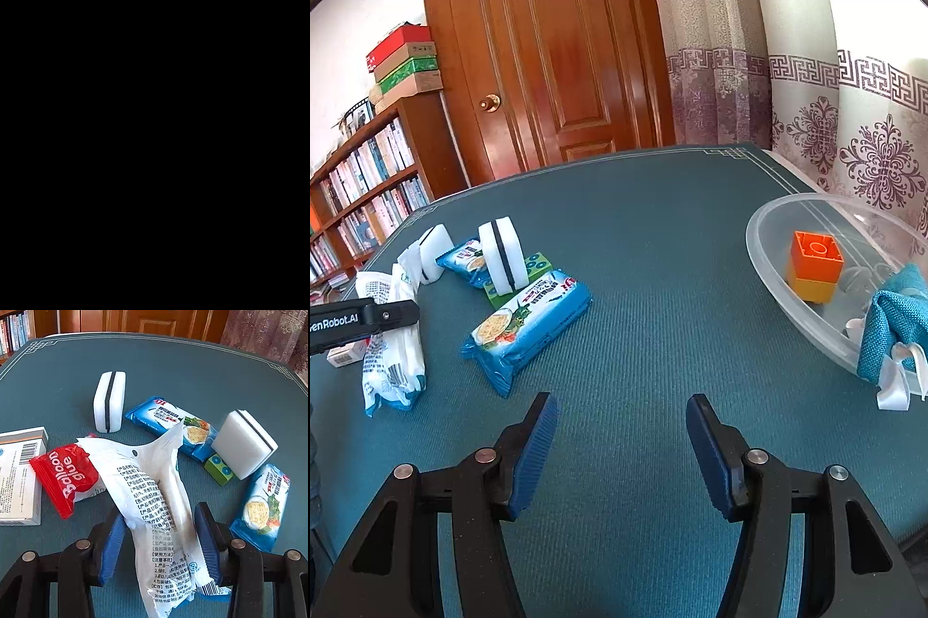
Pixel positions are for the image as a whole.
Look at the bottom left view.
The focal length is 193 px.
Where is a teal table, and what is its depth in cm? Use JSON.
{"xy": [192, 375], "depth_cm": 30.8}
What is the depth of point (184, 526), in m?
0.108
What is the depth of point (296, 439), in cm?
25.7
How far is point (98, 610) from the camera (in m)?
0.106
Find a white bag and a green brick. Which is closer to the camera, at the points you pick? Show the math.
White bag: at (161, 503), depth ≈ 11.4 cm
Green brick: at (219, 469), depth ≈ 18.2 cm
Compare the depths: 11.4 < 18.2
Closer: white bag
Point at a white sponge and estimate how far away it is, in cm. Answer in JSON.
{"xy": [110, 401], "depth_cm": 17.5}
